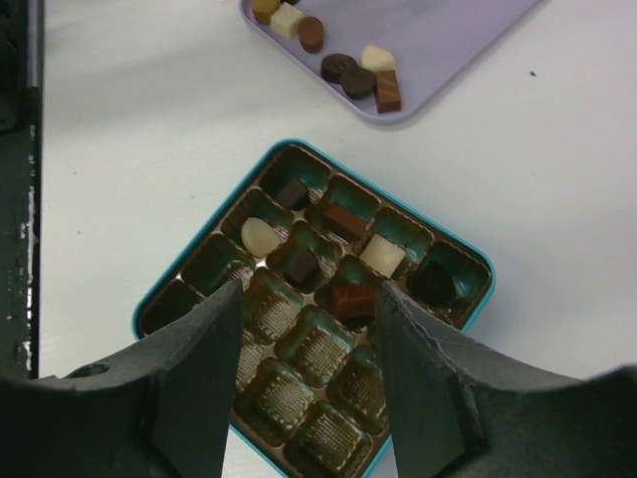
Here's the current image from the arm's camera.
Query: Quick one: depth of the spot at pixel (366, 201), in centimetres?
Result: The depth is 30.7 centimetres.
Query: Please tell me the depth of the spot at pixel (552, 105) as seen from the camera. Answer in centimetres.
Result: It's roughly 36.8 centimetres from the lens.
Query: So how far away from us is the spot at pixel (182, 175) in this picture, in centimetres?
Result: It's roughly 38.4 centimetres from the lens.
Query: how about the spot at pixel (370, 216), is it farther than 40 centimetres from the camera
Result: no
